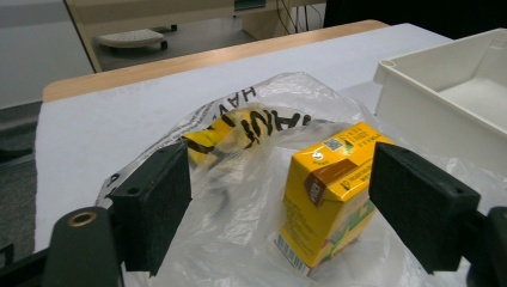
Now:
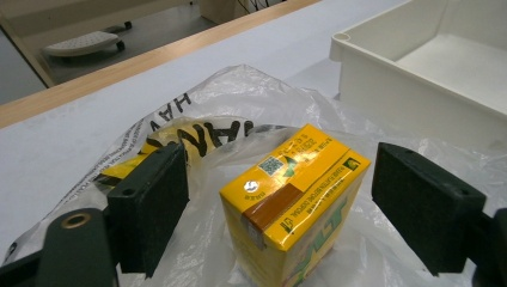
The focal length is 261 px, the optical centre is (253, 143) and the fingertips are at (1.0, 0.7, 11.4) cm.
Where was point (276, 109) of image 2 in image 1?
[326, 113]
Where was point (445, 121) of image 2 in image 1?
[476, 146]
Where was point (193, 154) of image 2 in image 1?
[264, 131]
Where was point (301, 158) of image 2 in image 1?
[357, 143]
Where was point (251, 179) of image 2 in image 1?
[317, 151]
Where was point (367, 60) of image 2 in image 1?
[410, 85]
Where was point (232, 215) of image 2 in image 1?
[297, 178]
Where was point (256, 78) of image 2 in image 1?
[313, 84]
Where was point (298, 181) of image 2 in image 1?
[354, 158]
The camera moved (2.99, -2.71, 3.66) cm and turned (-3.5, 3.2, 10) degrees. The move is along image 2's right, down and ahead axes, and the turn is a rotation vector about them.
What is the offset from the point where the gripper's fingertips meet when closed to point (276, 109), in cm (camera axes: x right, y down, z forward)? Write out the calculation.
Match in image 1: (326, 113)
Lens distortion: small
Corrected for the turn = (326, 113) rotated by (3.5, -3.2, -10) degrees = (304, 86)
Shift in x = 304 − 276 = 28 px
Pixels from centre = 304 − 253 = 51 px
Depth = (focal length × move right − pixels from centre × move ahead) / shift = (261 × 2.99 − 51 × 3.66) / 28 = (780.39 − 186.66) / 28 = 593.73 / 28 = 21.2 cm
Right of the camera = (x − centre x) × depth / focal length = (276 − 253) × 21.2 / 261 = 1.9 cm
Down from the camera = (y − centre y) × depth / focal length = (109 − 143) × 21.2 / 261 = -2.8 cm
From the fingertips = (right, down, depth) − fingertips = (1.9, -2.8, 21.2) − (1.0, 0.7, 11.4) = (0.9, -3.5, 9.8) cm
Would the fingertips close on that exact spot? no
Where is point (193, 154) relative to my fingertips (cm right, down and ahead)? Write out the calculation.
Match in image 1: (264, 131)
Lens distortion: small
Corrected for the turn = (264, 131) rotated by (3.5, -3.2, -10) degrees = (246, 115)
Shift in x = 246 − 193 = 53 px
Pixels from centre = 246 − 253 = -7 px
Depth = (focal length × move right − pixels from centre × move ahead) / shift = (261 × 2.99 − (-7) × 3.66) / 53 = (780.39 − (-25.62)) / 53 = 806.01 / 53 = 15.2 cm
Right of the camera = (x − centre x) × depth / focal length = (193 − 253) × 15.2 / 261 = -3.5 cm
Down from the camera = (y − centre y) × depth / focal length = (154 − 143) × 15.2 / 261 = 0.6 cm
From the fingertips = (right, down, depth) − fingertips = (-3.5, 0.6, 15.2) − (1.0, 0.7, 11.4) = (-4.5, -0.1, 3.8) cm
Would the fingertips close on that exact spot? no
